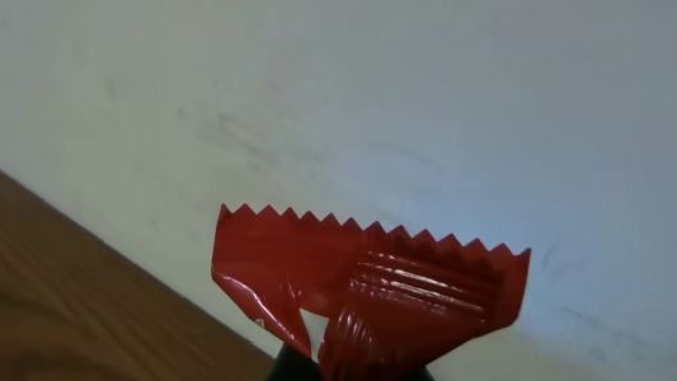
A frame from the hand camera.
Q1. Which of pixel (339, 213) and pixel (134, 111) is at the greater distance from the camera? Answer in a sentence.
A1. Comparing how far pixel (339, 213) and pixel (134, 111) are from the camera, the farther is pixel (134, 111).

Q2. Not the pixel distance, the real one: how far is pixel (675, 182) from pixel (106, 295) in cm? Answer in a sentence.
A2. distance from pixel (675, 182) to pixel (106, 295) is roughly 35.5 centimetres

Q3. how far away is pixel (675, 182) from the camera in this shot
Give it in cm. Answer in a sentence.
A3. From the viewpoint of this photo, pixel (675, 182) is 16.8 centimetres away.

